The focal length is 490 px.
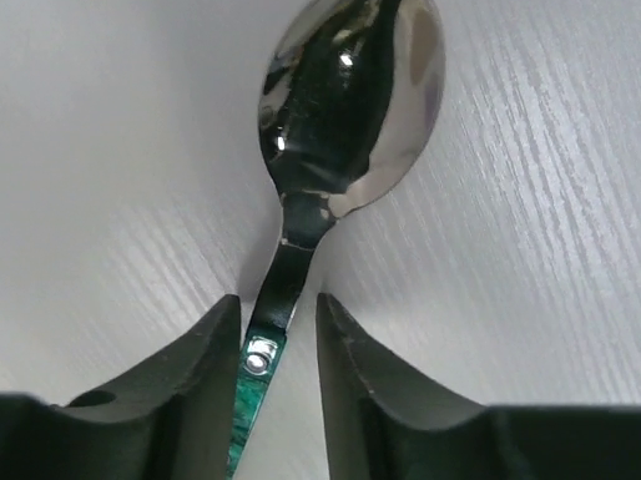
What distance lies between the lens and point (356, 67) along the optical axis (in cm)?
10.6

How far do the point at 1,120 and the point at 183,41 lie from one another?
0.06 meters

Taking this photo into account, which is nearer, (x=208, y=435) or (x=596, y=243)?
(x=208, y=435)

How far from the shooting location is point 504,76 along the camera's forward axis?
4.80 inches

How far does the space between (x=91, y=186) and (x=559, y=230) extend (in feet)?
0.44

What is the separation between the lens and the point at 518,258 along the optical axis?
140 millimetres

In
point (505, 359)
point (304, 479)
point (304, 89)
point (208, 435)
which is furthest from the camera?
point (304, 479)

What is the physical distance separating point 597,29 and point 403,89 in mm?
49

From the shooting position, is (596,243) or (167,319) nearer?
(596,243)

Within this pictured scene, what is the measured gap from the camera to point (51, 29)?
0.12 metres

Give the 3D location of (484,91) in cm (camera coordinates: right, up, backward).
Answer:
(4.1, 3.7, -12.3)

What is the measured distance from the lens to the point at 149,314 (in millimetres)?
157

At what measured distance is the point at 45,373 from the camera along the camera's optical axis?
0.17 meters

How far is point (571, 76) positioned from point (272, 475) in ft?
0.53

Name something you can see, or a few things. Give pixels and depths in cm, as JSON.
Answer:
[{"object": "spoon", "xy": [346, 94], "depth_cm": 10.8}, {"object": "white bench", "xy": [53, 120], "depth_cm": 13.3}]

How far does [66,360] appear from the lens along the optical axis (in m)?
0.17

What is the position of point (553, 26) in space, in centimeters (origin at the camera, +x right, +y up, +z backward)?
(5.4, 5.0, -11.7)

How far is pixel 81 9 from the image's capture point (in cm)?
12.2
